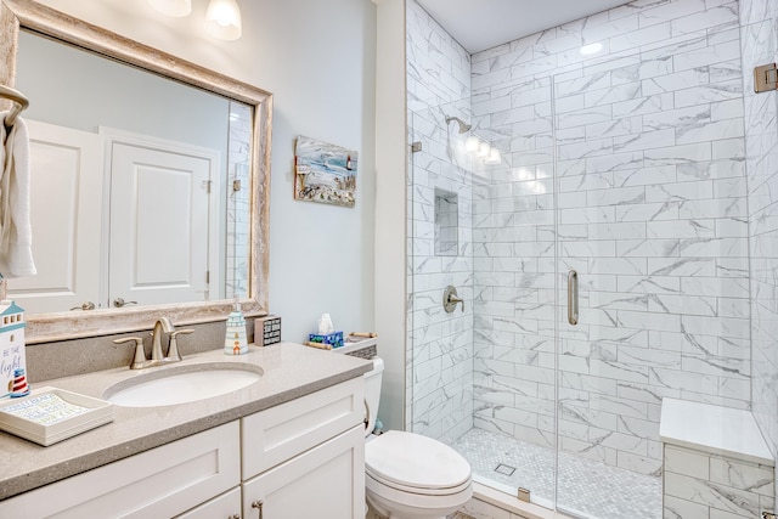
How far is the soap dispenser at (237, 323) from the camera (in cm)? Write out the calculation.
Opposite edges: (235, 299), (235, 355)
True size ≈ 20.1 cm
Size in pixels = 355 - 299 = 56 px
Focal length ≈ 390 px
Depth = focal length × true size / size in pixels = 390 × 20.1 / 56 = 140.0 cm
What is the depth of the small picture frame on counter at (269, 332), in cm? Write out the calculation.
Opposite edges: (267, 315), (267, 345)
True size ≈ 11.9 cm
Size in pixels = 345 - 315 = 30 px
Depth = focal length × true size / size in pixels = 390 × 11.9 / 30 = 154.7 cm
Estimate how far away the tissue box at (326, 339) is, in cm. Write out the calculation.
Opposite edges: (308, 341), (344, 338)
True size ≈ 16.8 cm
Size in pixels = √((344 - 308)² + (341 - 338)²) = 36 px
Depth = focal length × true size / size in pixels = 390 × 16.8 / 36 = 182.0 cm
